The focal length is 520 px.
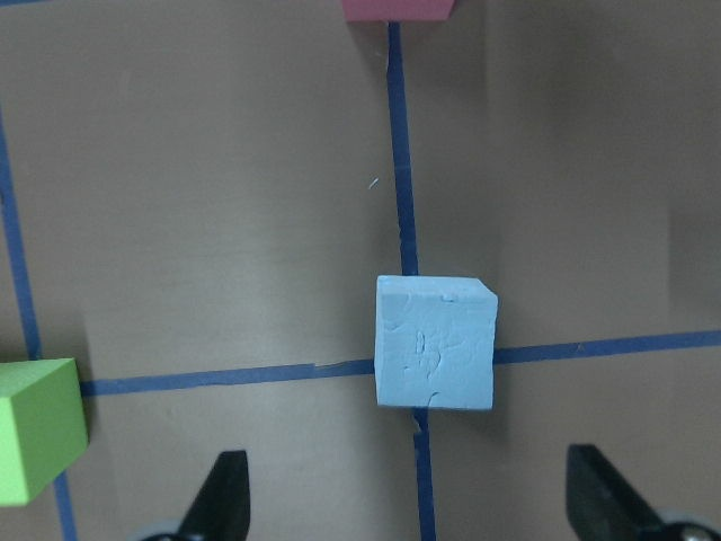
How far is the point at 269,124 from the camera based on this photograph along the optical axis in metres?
0.306

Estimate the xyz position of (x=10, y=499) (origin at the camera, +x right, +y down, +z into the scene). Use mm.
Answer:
(-191, 124, 279)

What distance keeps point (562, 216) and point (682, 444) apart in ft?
0.546

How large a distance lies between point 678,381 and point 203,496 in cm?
30.9

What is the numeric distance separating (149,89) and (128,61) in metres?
0.019

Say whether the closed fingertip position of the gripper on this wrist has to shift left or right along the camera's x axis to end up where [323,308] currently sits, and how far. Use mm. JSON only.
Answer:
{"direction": "left", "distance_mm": 37}

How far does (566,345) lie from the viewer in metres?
0.322

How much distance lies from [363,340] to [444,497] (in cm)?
11.8

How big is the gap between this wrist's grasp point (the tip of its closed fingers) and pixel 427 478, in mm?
196

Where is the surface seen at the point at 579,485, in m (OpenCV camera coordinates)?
(0.056, 0.057, 0.137)

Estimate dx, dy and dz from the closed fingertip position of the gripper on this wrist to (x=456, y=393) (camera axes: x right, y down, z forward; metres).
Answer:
(0.035, 0.006, 0.109)

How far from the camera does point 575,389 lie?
1.070ft

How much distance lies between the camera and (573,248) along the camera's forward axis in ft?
1.025

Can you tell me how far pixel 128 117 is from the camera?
0.307m

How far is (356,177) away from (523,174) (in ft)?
0.322

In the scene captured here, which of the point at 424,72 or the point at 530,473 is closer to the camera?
the point at 424,72

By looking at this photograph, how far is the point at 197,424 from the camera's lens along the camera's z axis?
336 mm

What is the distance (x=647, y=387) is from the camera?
325 millimetres

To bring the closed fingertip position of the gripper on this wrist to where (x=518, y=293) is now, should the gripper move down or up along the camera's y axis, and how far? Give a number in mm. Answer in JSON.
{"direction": "up", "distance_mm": 44}

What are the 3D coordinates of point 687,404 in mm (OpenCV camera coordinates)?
(202, 84, 326)

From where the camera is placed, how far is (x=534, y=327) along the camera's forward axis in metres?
0.321

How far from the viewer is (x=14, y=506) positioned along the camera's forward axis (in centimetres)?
34.9

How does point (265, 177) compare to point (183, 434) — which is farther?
point (183, 434)

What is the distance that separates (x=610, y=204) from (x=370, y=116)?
0.495 ft
